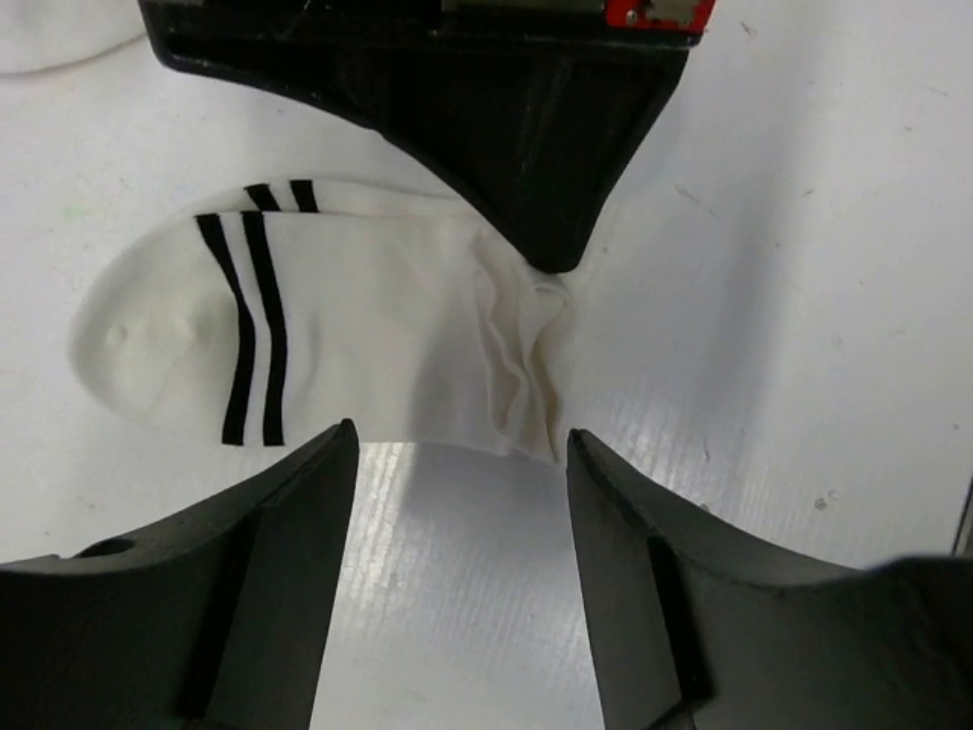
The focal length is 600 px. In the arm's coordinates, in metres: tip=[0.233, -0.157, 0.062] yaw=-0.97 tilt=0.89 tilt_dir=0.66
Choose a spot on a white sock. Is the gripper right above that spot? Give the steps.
White sock: at (248, 327)
Where the gripper would land: (478, 422)
Error right in the picture: about -0.077 m
Error up in the picture: about 0.031 m
Picture right, in the arm's axes = (cos(yaw), sin(yaw)) = (cos(-0.97), sin(-0.97)) = (0.565, -0.825)
Picture up, in the arm's axes = (-sin(yaw), cos(yaw)) = (0.825, 0.565)
Move = error right * picture right + error up * picture up = -0.077 * (0.565, -0.825) + 0.031 * (0.825, 0.565) = (-0.018, 0.081) m
New position = tip + move = (0.233, -0.157) + (-0.018, 0.081) = (0.215, -0.076) m
Distance to move = sqrt((-0.018)^2 + 0.081^2) = 0.083 m
Lined up (within 0.02 m)? 0.083 >= 0.02, so no
